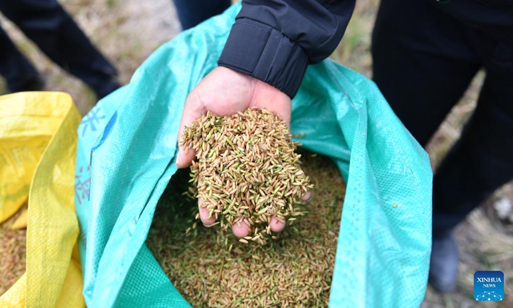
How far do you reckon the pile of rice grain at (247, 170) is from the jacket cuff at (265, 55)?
~114 millimetres
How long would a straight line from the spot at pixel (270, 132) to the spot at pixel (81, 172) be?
~208 millimetres
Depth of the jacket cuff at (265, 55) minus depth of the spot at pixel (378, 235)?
~71 millimetres
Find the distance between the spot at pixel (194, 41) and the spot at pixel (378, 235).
~302 millimetres
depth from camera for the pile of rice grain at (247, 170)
~493 millimetres
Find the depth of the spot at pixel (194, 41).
~571 millimetres
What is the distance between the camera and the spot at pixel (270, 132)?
~502 millimetres
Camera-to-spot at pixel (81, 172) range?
~536 millimetres
